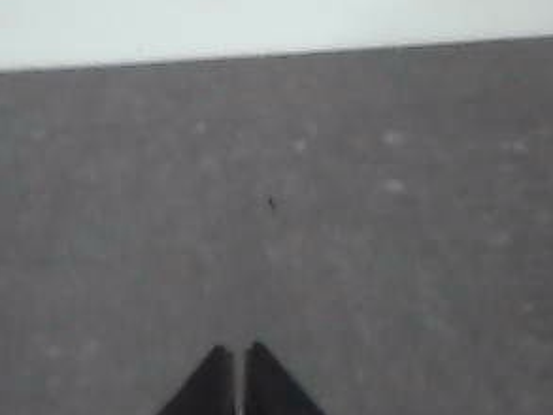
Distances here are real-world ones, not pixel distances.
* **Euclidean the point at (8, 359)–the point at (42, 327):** 2.6 cm
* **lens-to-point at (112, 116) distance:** 62.9 cm
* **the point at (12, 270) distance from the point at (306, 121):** 25.1 cm
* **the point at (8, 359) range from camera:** 38.0 cm
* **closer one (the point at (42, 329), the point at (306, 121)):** The point at (42, 329)
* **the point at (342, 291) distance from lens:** 42.5 cm
